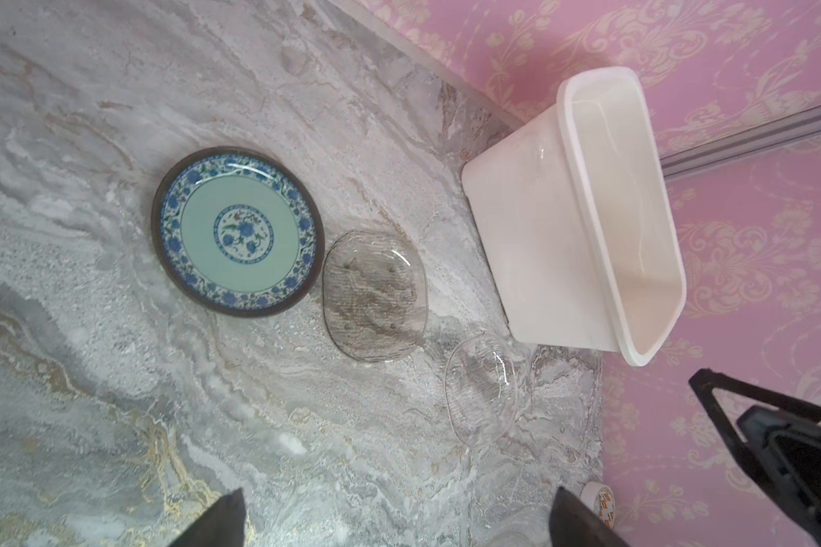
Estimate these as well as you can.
(1) From the wrist cam's point of view, where is the white plastic bin located at 566,190 relative to the gripper's aim, horizontally and vertically (mm)? Roughly is fine.
Solution: 197 to the right, then 20 up
(2) At what distance from the camera does the white plastic bin located at 566,190 appear (mm)? Roughly is fine. Just the number.
Solution: 400
(3) does the tool need to go right to center on the teal plate located at 238,232
Solution: no
(4) Along the approach vector, what's the offset from the TCP to the teal plate located at 238,232 (mm)? Roughly is fine. Just the number.
Solution: 275
